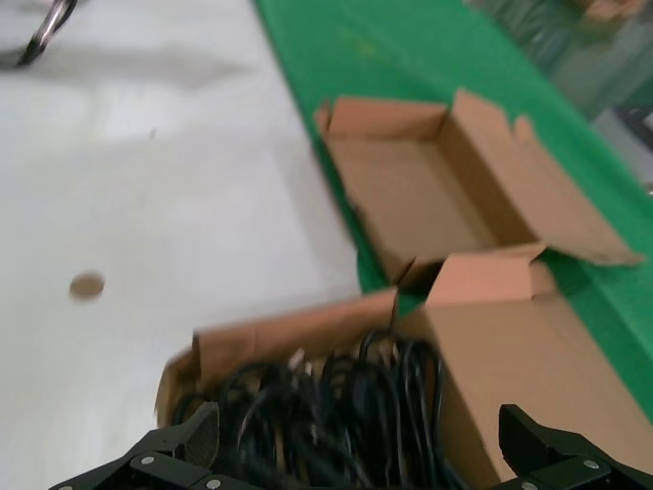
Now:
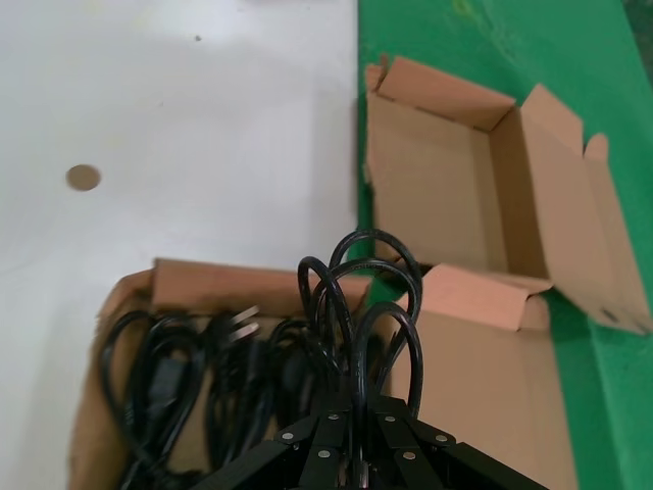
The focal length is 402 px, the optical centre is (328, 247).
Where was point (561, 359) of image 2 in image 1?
[579, 310]
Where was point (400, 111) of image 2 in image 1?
[354, 144]
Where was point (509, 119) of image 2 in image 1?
[447, 123]
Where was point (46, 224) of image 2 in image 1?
[64, 341]
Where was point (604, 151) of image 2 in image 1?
[530, 128]
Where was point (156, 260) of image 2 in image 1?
[195, 332]
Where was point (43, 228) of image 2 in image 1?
[62, 346]
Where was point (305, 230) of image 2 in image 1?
[313, 269]
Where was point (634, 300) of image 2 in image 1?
[611, 240]
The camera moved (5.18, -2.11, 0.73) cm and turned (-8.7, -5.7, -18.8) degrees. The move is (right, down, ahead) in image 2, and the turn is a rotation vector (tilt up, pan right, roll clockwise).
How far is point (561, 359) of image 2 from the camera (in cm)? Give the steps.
Same point in image 1: (579, 310)
Lens distortion: small
Without the rotation = (579, 310) rotated by (8.7, 5.7, 18.8) degrees = (604, 338)
Shift in x = 604 − 561 = 43 px
Pixels from centre = 604 − 328 = 276 px
Depth = (focal length × move right − pixels from centre × move ahead) / shift = (402 × 5.18 − 276 × 0.73) / 43 = (2082.36 − 201.48) / 43 = 1880.88 / 43 = 43.7 cm
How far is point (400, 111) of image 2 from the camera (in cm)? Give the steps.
Same point in image 1: (354, 144)
Lens distortion: small
Without the rotation = (354, 144) rotated by (8.7, 5.7, 18.8) degrees = (441, 97)
Shift in x = 441 − 400 = 41 px
Pixels from centre = 441 − 328 = 113 px
Depth = (focal length × move right − pixels from centre × move ahead) / shift = (402 × 5.18 − 113 × 0.73) / 41 = (2082.36 − 82.49) / 41 = 1999.87 / 41 = 48.8 cm
